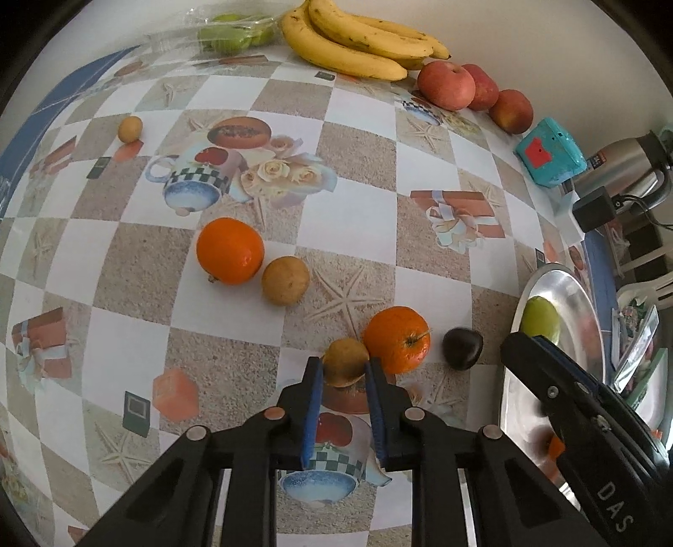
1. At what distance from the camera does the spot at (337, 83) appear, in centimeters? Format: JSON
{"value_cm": 20.1}
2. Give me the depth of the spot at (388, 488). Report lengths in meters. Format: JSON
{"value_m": 0.128}
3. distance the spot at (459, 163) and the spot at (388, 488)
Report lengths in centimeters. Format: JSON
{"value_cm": 27.8}
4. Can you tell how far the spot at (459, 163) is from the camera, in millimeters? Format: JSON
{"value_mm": 211}
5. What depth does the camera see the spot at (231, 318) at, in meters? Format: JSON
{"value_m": 0.132}
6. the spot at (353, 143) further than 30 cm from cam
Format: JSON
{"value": false}
